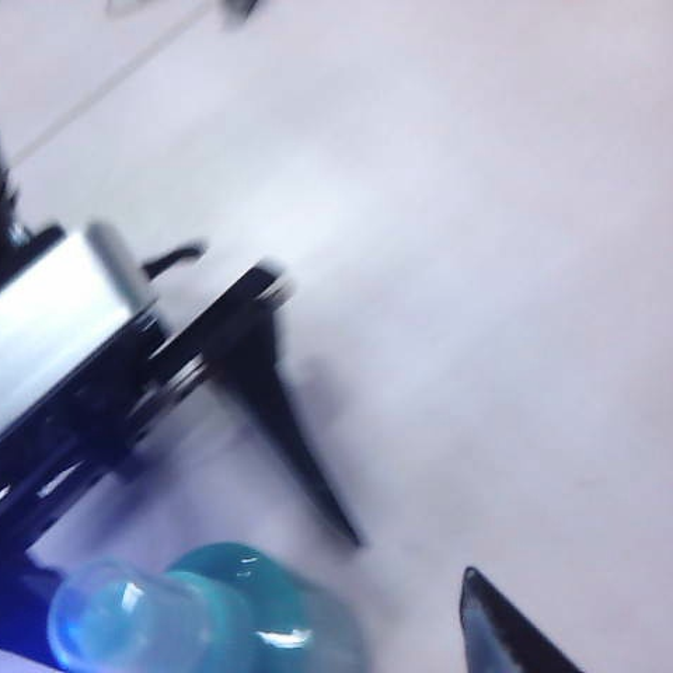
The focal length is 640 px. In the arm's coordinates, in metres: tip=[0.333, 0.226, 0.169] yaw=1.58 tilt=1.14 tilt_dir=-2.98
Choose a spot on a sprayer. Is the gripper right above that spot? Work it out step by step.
Sprayer: at (278, 617)
Where the gripper would land: (383, 671)
Offset right in the image ~ -0.012 m
Offset up in the image ~ 0.005 m
Image right, in the arm's axes = (cos(yaw), sin(yaw)) = (cos(1.58), sin(1.58)) = (-0.009, 1.000)
Image up, in the arm's axes = (-sin(yaw), cos(yaw)) = (-1.000, -0.009)
Move = offset right * image right + offset up * image up = -0.012 * (-0.009, 1.000) + 0.005 * (-1.000, -0.009) = (-0.005, -0.012) m
Target = tip + move = (0.333, 0.226) + (-0.005, -0.012) = (0.328, 0.214) m
Length of the move = sqrt((-0.005)**2 + (-0.012)**2) = 0.013 m
Lined up (within 0.02 m)? 0.013 < 0.02, so yes
